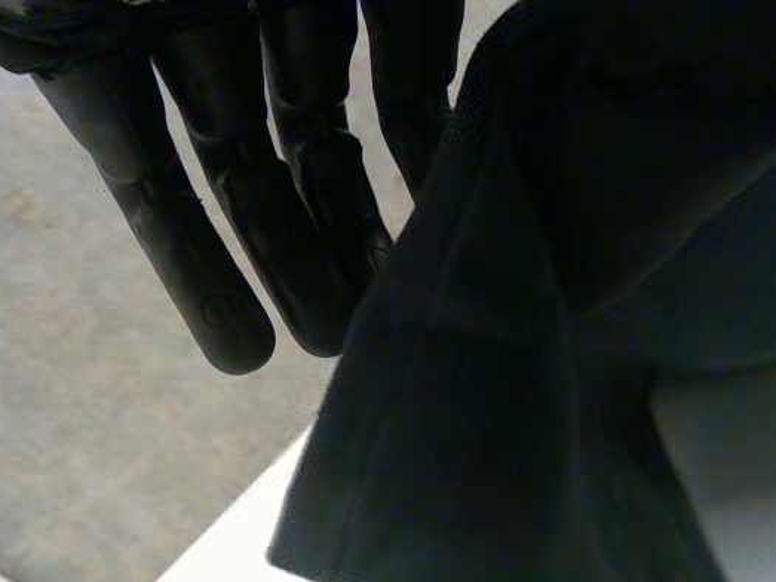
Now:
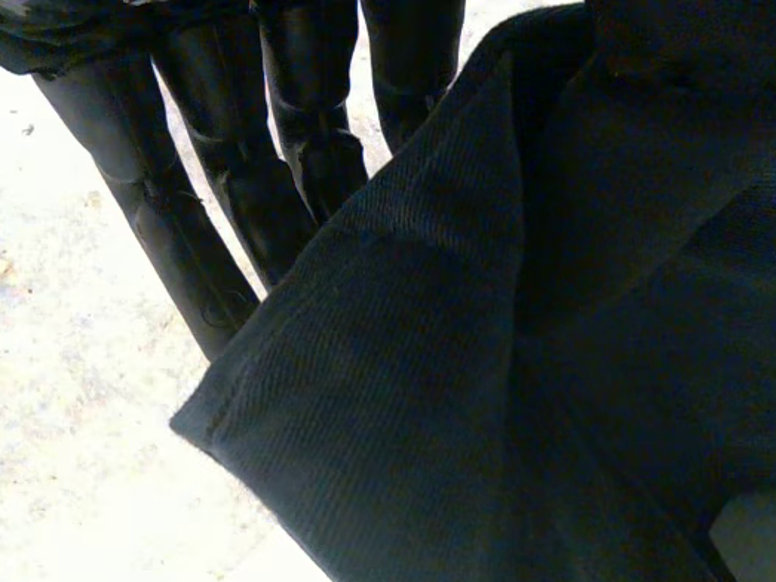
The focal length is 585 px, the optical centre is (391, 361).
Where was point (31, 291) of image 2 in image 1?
[50, 227]
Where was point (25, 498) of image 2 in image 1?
[52, 422]
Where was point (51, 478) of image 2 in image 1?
[75, 404]
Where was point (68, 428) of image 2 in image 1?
[90, 357]
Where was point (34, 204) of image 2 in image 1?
[49, 142]
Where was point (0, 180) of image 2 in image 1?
[15, 119]
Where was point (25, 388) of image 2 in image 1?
[48, 319]
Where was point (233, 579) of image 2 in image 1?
[245, 498]
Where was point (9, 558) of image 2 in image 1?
[40, 477]
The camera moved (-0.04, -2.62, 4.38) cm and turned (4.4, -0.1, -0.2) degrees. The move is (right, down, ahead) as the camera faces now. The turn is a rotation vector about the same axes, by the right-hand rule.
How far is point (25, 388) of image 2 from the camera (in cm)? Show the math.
In image 1: (48, 319)
Lens distortion: small
With the camera's turn undone = (48, 319) rotated by (-4.4, 0.1, 0.2) degrees = (50, 363)
Shift in x = 50 - 25 = 25 px
Pixels from centre = 50 - 391 = -341 px
Depth = (focal length * move right - pixels from centre * move ahead) / shift = (585 * (-0.04) - (-341) * 4.38) / 25 = (-23.4 - (-1493.58)) / 25 = 1470.18 / 25 = 58.8 cm
